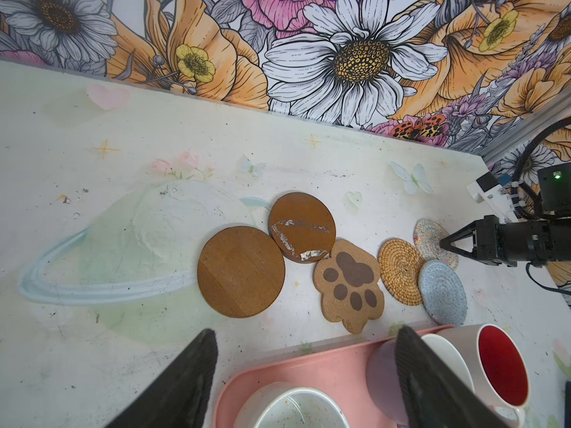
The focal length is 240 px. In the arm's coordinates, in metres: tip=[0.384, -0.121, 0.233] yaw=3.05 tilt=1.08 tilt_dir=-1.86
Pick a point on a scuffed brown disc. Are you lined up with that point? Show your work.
Scuffed brown disc: at (241, 266)
Going straight down, the gripper lands at: (233, 366)
Gap right in the image ~ -0.007 m (as if seen from straight overhead; perspective puts the point's pixel right of the landing spot)
Gap up in the image ~ 0.101 m
Image right, in the arm's axes = (cos(yaw), sin(yaw)) = (cos(3.05), sin(3.05)) = (-0.996, 0.091)
Image up, in the arm's axes = (-sin(yaw), cos(yaw)) = (-0.091, -0.996)
Move = gap right * image right + gap up * image up = -0.007 * (-0.996, 0.091) + 0.101 * (-0.091, -0.996) = (-0.002, -0.101) m
New position = tip + move = (0.384, -0.121) + (-0.002, -0.101) = (0.382, -0.222) m
Length of the move = sqrt((-0.002)**2 + (-0.101)**2) = 0.101 m
Lined up (within 0.02 m)? 0.101 >= 0.02, so no
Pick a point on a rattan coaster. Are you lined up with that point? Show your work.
Rattan coaster: at (400, 260)
Going straight down, the gripper lands at: (233, 366)
Gap right in the image ~ 0.262 m
Gap up in the image ~ 0.148 m
Image right, in the arm's axes = (cos(yaw), sin(yaw)) = (cos(3.05), sin(3.05)) = (-0.996, 0.091)
Image up, in the arm's axes = (-sin(yaw), cos(yaw)) = (-0.091, -0.996)
Move = gap right * image right + gap up * image up = 0.262 * (-0.996, 0.091) + 0.148 * (-0.091, -0.996) = (-0.274, -0.124) m
New position = tip + move = (0.384, -0.121) + (-0.274, -0.124) = (0.110, -0.245) m
Length of the move = sqrt((-0.274)**2 + (-0.124)**2) = 0.301 m
Lined up (within 0.02 m)? 0.301 >= 0.02, so no
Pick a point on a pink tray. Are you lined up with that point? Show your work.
Pink tray: at (332, 370)
Going straight down, the gripper lands at: (233, 366)
Gap right in the image ~ 0.120 m
Gap up in the image ~ -0.004 m
Image right, in the arm's axes = (cos(yaw), sin(yaw)) = (cos(3.05), sin(3.05)) = (-0.996, 0.091)
Image up, in the arm's axes = (-sin(yaw), cos(yaw)) = (-0.091, -0.996)
Move = gap right * image right + gap up * image up = 0.120 * (-0.996, 0.091) + (-0.004) * (-0.091, -0.996) = (-0.119, 0.015) m
New position = tip + move = (0.384, -0.121) + (-0.119, 0.015) = (0.265, -0.106) m
Length of the move = sqrt((-0.119)**2 + 0.015**2) = 0.120 m
Lined up (within 0.02 m)? 0.120 >= 0.02, so no
